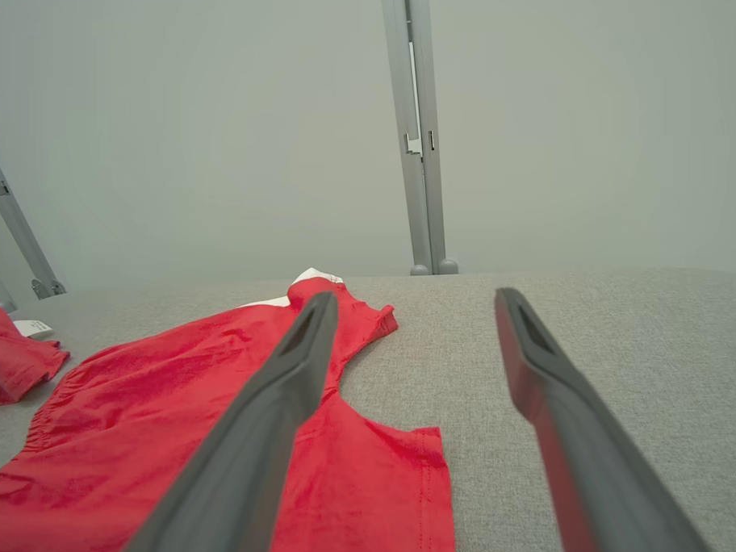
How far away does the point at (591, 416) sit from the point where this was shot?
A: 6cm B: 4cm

A

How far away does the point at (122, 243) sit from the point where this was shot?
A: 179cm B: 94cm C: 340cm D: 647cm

B

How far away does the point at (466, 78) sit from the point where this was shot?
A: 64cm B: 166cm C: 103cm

A

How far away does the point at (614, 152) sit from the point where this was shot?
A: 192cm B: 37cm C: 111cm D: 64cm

D

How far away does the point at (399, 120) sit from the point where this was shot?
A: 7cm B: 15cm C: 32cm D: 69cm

D

